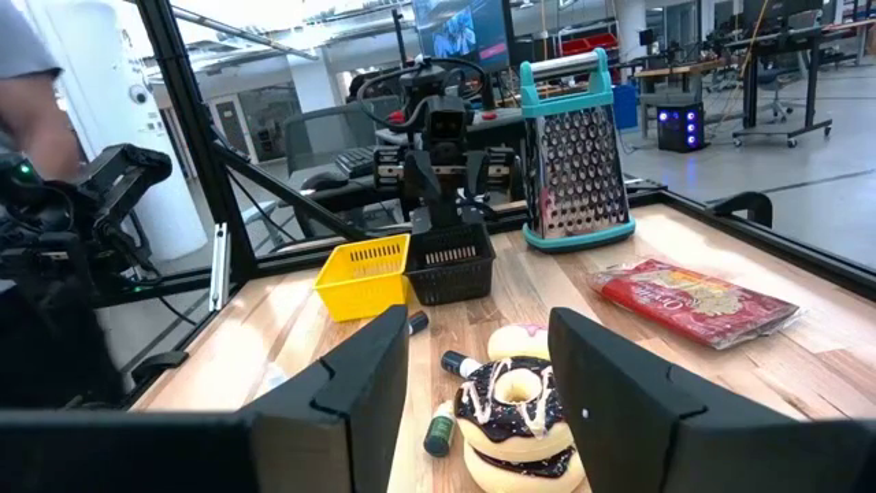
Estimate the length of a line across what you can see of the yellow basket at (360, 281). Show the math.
True span ≈ 10.4 cm
Edges: (315, 287), (403, 272)
Span in the image = √((403 − 315)² + (287 − 272)²) = 89 px
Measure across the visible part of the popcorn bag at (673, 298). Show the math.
True span ≈ 18.6 cm
Edges: (597, 272), (773, 332)
Span in the image = √((773 − 597)² + (332 − 272)²) = 186 px
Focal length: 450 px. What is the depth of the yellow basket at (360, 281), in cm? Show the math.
Depth = focal length × true span ÷ span in the image = 450 × 10.4 ÷ 89 = 52.6 cm
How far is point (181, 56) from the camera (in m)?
0.657
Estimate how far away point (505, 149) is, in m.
0.601
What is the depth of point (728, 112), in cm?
527.3
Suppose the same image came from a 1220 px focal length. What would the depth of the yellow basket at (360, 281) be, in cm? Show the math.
Depth = focal length × true span ÷ span in the image = 1220 × 10.4 ÷ 89 = 142.6 cm
